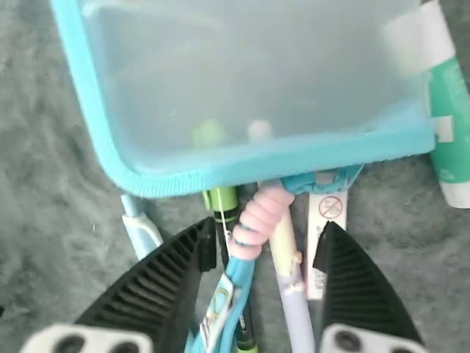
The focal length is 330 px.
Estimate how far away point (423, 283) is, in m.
0.16
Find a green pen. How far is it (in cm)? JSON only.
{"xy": [220, 199], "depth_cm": 15.4}
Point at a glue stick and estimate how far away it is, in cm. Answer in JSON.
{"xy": [443, 103], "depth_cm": 13.0}
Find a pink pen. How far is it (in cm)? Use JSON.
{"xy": [258, 209], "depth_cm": 15.2}
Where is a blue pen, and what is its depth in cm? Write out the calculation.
Pixel: (144, 227)
Opposite edges: (126, 229), (150, 219)
Size in the image = √((150 − 126)² + (229 − 219)²) = 26 px
Real size ≈ 1.3 cm
Depth = focal length × real size ÷ size in the image = 330 × 1.3 ÷ 26 = 16.5 cm
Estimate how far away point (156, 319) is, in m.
0.08
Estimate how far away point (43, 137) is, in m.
0.17
